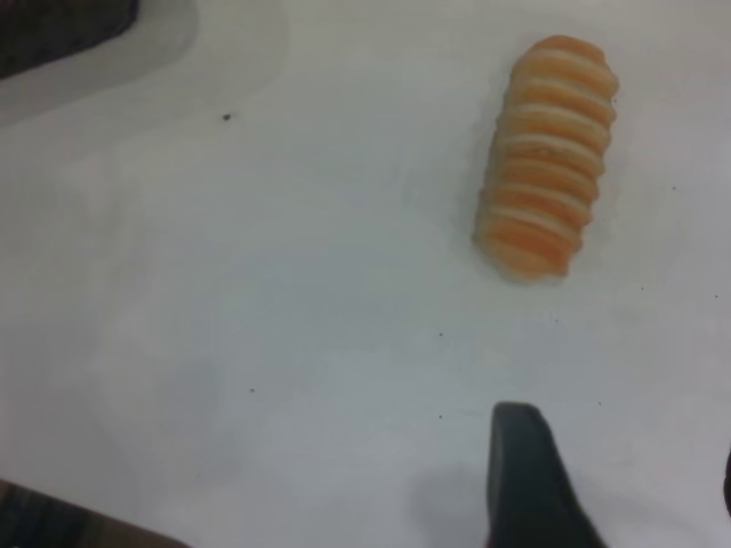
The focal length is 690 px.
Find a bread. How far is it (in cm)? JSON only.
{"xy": [547, 160], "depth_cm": 38.1}
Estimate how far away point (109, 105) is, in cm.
44.7
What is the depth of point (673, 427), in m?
0.380
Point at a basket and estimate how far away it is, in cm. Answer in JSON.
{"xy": [57, 27], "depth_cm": 44.5}
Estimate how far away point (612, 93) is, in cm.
40.8
